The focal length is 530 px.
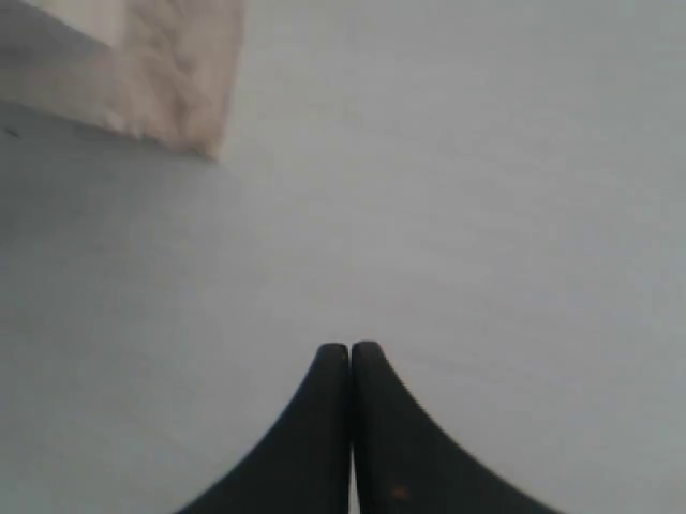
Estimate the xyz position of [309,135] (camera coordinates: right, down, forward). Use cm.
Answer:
(-1.5, -4.6, 24.2)

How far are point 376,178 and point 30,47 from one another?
139mm

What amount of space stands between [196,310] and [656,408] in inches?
8.01

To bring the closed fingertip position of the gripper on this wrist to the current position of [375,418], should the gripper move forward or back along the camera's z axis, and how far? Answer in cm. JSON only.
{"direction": "back", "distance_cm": 3.5}

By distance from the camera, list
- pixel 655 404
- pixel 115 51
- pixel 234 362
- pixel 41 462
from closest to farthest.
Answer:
pixel 115 51 → pixel 655 404 → pixel 234 362 → pixel 41 462

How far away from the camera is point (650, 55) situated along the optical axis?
0.21 meters

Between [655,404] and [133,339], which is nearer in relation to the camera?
[655,404]

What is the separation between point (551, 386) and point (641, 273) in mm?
58

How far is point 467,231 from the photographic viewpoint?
22.7 centimetres

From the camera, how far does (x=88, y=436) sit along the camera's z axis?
273 mm

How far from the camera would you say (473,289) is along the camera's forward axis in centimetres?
22.7

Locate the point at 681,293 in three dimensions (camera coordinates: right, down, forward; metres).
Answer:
(0.133, 0.023, 0.209)

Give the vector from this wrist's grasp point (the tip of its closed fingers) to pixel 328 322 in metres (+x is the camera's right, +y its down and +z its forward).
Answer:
(-0.008, 0.006, 0.123)

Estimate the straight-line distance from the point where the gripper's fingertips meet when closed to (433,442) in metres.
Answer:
0.04

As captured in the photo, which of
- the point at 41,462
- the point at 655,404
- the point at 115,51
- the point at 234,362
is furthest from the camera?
the point at 41,462

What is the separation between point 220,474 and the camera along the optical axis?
0.842 ft

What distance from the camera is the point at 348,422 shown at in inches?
3.87

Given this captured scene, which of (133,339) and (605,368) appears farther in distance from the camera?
(133,339)

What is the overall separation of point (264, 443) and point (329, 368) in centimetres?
2.6

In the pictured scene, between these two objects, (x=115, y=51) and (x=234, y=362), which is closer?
(x=115, y=51)

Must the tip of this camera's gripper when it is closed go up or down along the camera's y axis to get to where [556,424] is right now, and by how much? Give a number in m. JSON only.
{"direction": "down", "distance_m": 0.044}

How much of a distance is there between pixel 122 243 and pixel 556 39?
0.22 metres

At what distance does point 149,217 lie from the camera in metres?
0.26

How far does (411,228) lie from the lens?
233 mm

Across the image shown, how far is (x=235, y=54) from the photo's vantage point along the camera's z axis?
0.808ft

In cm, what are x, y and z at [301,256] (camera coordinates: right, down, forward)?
(-1.8, 0.9, 24.5)
